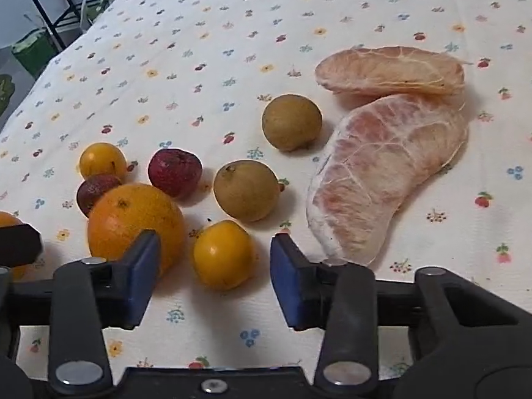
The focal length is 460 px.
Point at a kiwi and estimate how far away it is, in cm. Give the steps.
Location: (291, 119)
Edge pixels: (263, 130), (320, 112)
Size in the image = √((320 − 263)² + (130 − 112)²) = 60 px
True size ≈ 2.7 cm
Distance = focal length × true size / size in the image = 460 × 2.7 / 60 = 20.7 cm
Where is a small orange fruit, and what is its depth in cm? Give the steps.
Location: (128, 210)
Edge pixels: (89, 213), (185, 236)
Size in the image = √((185 − 89)² + (236 − 213)²) = 99 px
True size ≈ 4.1 cm
Distance = focal length × true size / size in the image = 460 × 4.1 / 99 = 19.1 cm
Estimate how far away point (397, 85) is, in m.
0.187
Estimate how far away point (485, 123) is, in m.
0.180
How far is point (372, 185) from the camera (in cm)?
16.7
